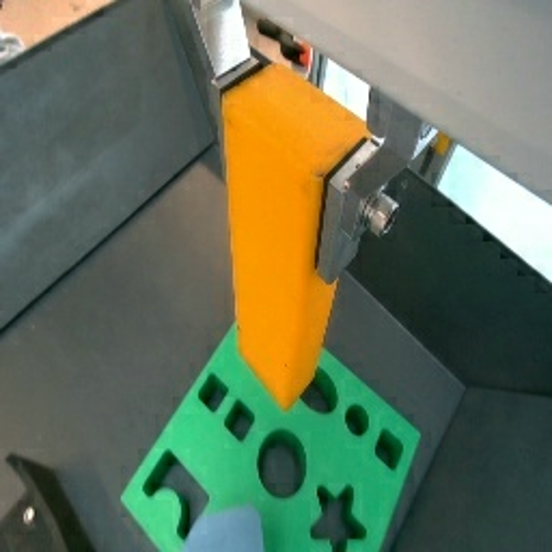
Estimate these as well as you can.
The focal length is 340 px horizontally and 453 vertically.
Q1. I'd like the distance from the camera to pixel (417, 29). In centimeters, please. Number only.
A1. 6.7

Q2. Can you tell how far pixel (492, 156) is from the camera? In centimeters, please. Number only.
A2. 6.8

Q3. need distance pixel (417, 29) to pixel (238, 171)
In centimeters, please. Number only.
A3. 8.5

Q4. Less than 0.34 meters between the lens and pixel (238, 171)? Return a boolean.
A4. True

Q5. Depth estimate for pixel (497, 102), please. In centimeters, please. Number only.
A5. 6.3

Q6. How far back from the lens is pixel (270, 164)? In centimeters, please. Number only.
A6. 12.3

